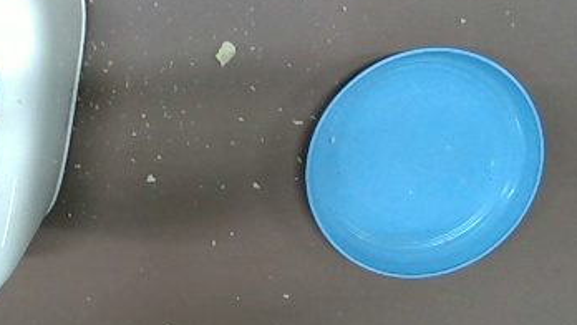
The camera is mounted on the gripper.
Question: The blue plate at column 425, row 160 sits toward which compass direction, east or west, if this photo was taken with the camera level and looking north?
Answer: East

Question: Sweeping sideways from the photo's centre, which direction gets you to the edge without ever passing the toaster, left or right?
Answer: Right

